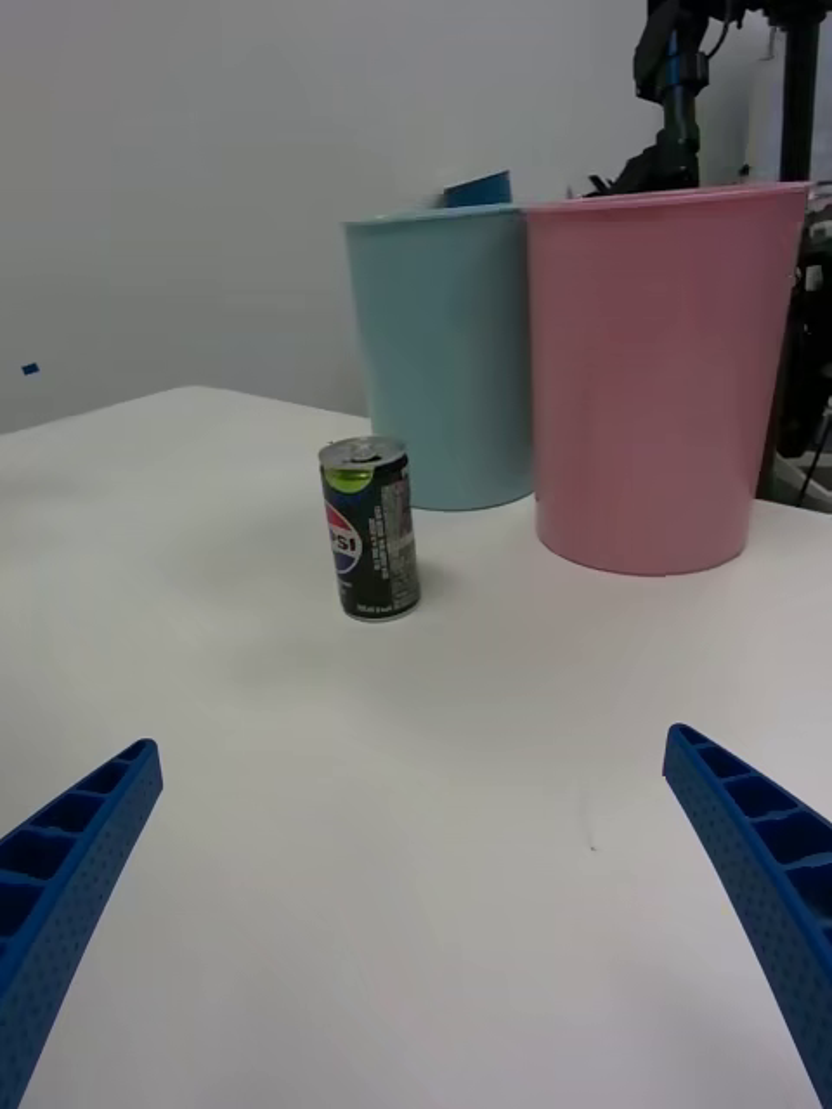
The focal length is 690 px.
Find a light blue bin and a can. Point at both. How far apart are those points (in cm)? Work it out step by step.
Light blue bin: at (442, 321), depth ≈ 48.9 cm
Can: at (364, 491), depth ≈ 38.4 cm
Difference across the image ≈ 14.2 cm
Depth difference = 48.9 − 38.4 = 10.5 cm
Total distance = √(difference across the image² + depth difference²) = √(14.2² + 10.5²) = 17.7 cm
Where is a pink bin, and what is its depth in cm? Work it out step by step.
Position in the image: (654, 356)
Edges: (667, 192), (678, 572)
Span in the image = √((678 − 667)² + (572 − 192)²) = 380 px
Physical span ≈ 22.2 cm
Distance from the camera = focal length × physical span ÷ span in the image = 690 × 22.2 ÷ 380 = 40.3 cm
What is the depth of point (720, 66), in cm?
296.4
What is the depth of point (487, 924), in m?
0.242
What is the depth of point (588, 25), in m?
2.275
